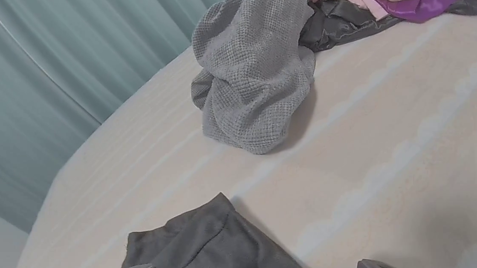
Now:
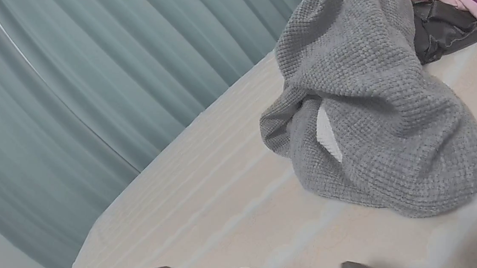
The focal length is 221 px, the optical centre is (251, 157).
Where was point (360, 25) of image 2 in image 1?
[233, 32]
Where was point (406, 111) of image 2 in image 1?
[238, 90]
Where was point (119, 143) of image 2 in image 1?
[82, 96]
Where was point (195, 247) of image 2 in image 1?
[138, 177]
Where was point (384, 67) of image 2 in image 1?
[236, 62]
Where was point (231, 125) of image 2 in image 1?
[180, 85]
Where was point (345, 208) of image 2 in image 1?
[224, 147]
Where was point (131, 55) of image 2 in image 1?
[97, 8]
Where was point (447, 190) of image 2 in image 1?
[257, 136]
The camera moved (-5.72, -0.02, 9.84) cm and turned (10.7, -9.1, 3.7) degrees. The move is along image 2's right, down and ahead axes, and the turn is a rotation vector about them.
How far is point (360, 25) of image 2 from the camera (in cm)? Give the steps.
Match in image 1: (233, 32)
Lens distortion: too large to triangulate
Estimated depth: about 11.4 cm
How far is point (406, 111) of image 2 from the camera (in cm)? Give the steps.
Match in image 1: (238, 90)
Lens distortion: too large to triangulate
Estimated depth: about 9.0 cm
